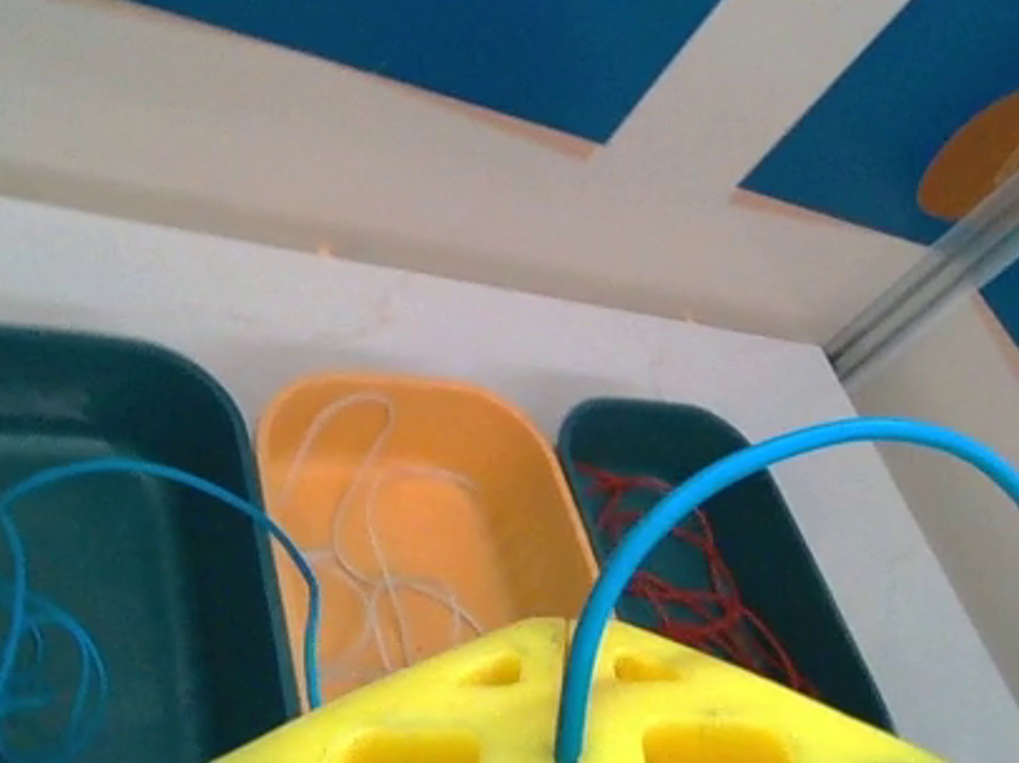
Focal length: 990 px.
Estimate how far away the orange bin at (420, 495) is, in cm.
49.5
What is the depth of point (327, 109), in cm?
54.8
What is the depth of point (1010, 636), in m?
0.79
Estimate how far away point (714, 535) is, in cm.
63.0
